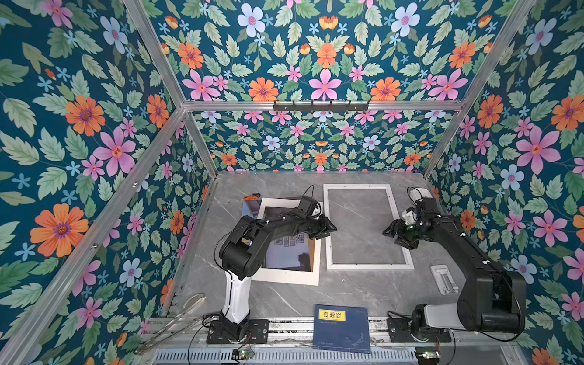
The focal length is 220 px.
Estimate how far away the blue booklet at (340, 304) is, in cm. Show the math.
Real size ≈ 19.3 cm
Edge pixels: (313, 304), (367, 305)
Apparent size = √((367 − 313)² + (305 − 304)²) = 54 px
Depth = focal length × real size ÷ apparent size = 220 × 19.3 ÷ 54 = 78.6 cm
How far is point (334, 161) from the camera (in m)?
1.205
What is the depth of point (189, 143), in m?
1.042
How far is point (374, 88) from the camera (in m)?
0.902
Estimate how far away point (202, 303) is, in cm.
81.5
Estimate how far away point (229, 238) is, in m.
0.549
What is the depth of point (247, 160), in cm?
119.6
